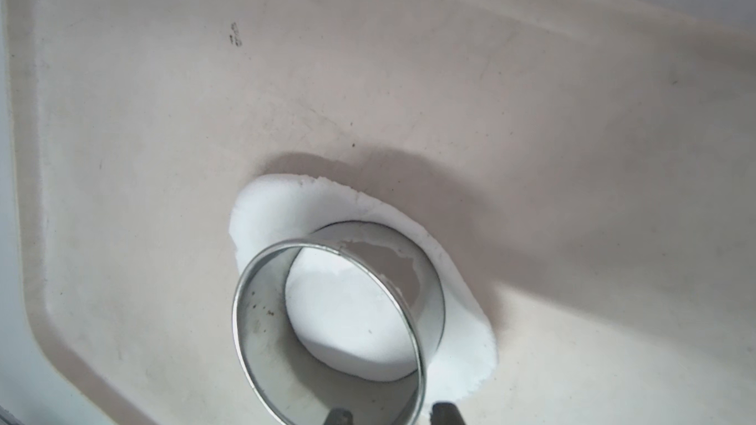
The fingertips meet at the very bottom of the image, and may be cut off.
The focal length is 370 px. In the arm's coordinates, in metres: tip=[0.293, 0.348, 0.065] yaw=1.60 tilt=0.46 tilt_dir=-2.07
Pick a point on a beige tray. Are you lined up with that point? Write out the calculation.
Beige tray: pixel (631, 161)
Spot straight below the gripper: (407, 348)
Offset right in the image ≈ 0.055 m
Offset up in the image ≈ 0.058 m
Image right, in the arm's axes = (cos(yaw), sin(yaw)) = (cos(1.60), sin(1.60)) = (-0.029, 1.000)
Image up, in the arm's axes = (-sin(yaw), cos(yaw)) = (-1.000, -0.029)
Move = offset right * image right + offset up * image up = 0.055 * (-0.029, 1.000) + 0.058 * (-1.000, -0.029) = (-0.060, 0.053) m
Target = tip + move = (0.293, 0.348) + (-0.060, 0.053) = (0.233, 0.401) m
Length of the move = sqrt((-0.060)^2 + 0.053^2) = 0.080 m
Lined up (within 0.02 m)? 0.080 >= 0.02, so no
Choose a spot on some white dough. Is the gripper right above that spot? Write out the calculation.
White dough: pixel (350, 327)
Spot straight below the gripper: (407, 348)
Offset right in the image ≈ -0.026 m
Offset up in the image ≈ -0.006 m, after correcting for the viewing angle (in raw pixels, the point is above the landing spot)
Image right, in the arm's axes = (cos(yaw), sin(yaw)) = (cos(1.60), sin(1.60)) = (-0.029, 1.000)
Image up, in the arm's axes = (-sin(yaw), cos(yaw)) = (-1.000, -0.029)
Move = offset right * image right + offset up * image up = -0.026 * (-0.029, 1.000) + (-0.006) * (-1.000, -0.029) = (0.007, -0.026) m
Target = tip + move = (0.293, 0.348) + (0.007, -0.026) = (0.300, 0.322) m
Length of the move = sqrt(0.007^2 + (-0.026)^2) = 0.027 m
Lined up (within 0.02 m)? 0.027 >= 0.02, so no
